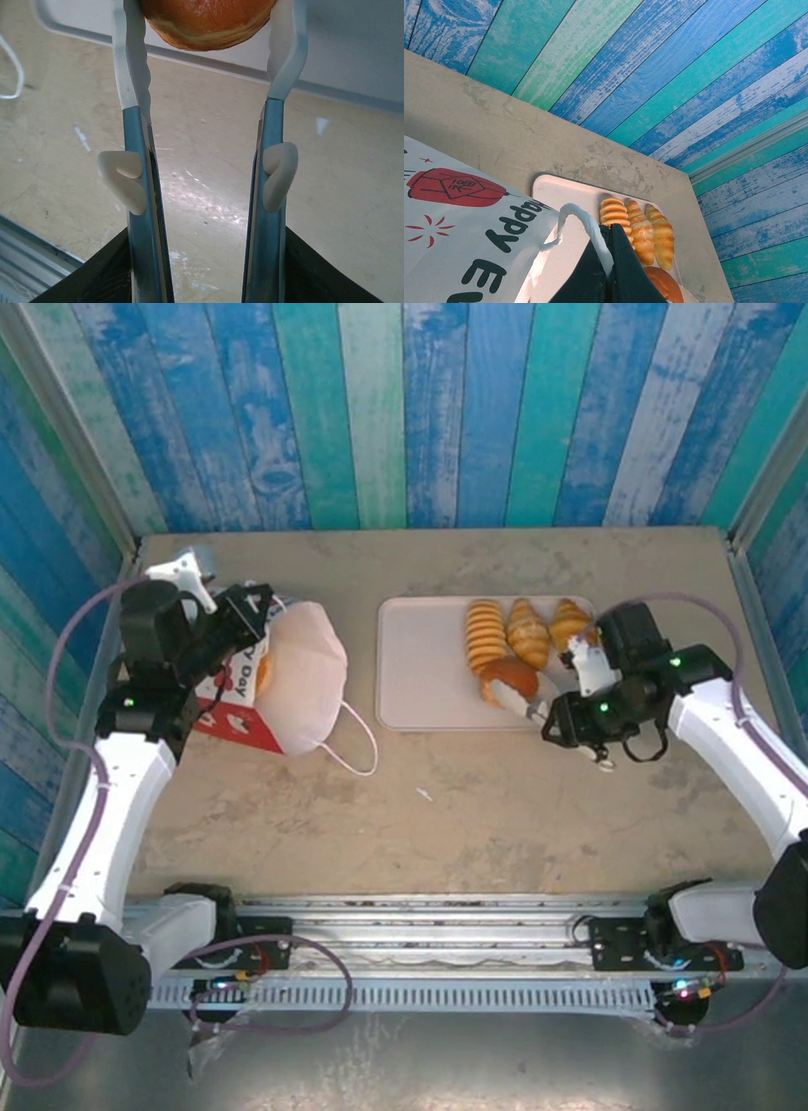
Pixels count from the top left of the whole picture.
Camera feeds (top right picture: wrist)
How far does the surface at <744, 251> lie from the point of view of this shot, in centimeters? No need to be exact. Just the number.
78
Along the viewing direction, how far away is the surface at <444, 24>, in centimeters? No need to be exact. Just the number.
41
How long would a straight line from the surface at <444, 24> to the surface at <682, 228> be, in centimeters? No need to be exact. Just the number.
74
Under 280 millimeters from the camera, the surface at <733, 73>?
Nope
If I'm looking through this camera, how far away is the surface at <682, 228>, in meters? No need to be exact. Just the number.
0.72
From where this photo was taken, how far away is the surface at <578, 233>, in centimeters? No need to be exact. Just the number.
46
